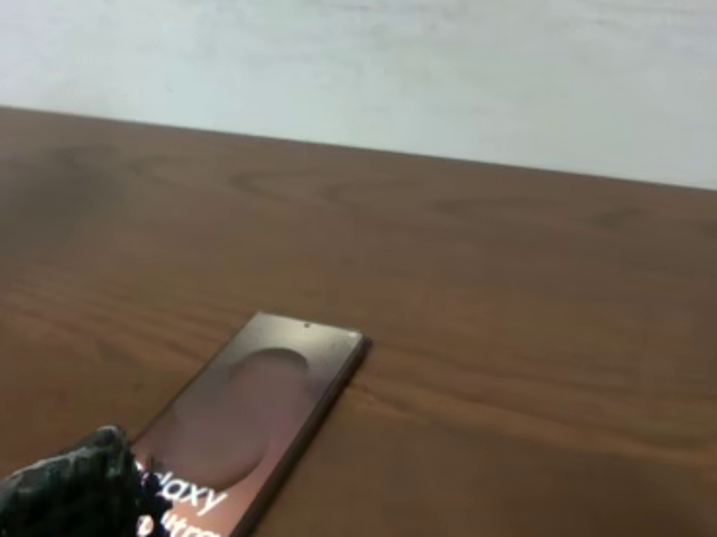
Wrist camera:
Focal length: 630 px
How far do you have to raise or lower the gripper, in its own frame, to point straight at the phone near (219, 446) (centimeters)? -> down 14.2 cm
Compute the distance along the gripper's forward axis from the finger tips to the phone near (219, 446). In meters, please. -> 0.163 m
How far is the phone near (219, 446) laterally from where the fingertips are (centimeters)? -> left 10.7 cm
